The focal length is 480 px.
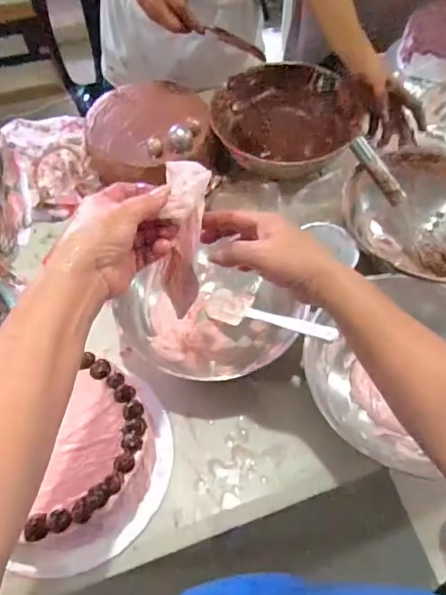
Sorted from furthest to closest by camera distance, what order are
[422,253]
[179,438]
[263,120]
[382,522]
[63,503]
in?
[263,120] > [422,253] > [179,438] > [382,522] > [63,503]

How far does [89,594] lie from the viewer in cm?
51.2

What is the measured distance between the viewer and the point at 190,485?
1.809ft

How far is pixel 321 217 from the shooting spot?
72.7 cm

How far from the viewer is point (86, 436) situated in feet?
1.654

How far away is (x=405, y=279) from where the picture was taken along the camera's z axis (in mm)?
581

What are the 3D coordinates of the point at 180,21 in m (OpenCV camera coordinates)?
(-0.061, -0.398, 0.687)

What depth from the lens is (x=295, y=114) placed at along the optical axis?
0.831m

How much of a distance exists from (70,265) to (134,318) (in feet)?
1.003

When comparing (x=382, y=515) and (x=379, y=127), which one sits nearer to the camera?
(x=382, y=515)

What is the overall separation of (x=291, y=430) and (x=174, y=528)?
0.173 m

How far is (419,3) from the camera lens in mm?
953

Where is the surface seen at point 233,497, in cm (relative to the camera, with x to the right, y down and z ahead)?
(1.2, 23.0, 54.7)

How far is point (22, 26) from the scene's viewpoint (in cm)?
193.4

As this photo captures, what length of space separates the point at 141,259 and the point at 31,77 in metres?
2.036

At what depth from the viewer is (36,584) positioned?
496 millimetres

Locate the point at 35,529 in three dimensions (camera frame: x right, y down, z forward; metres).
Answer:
(-0.177, 0.219, 0.448)

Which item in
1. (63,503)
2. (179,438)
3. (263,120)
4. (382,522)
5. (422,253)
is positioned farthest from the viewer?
(263,120)

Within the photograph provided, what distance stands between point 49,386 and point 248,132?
25.88 inches

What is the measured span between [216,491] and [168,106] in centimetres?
58.2

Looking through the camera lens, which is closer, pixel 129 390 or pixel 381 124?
pixel 129 390

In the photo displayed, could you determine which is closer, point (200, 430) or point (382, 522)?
point (382, 522)

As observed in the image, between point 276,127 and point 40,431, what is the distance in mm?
695
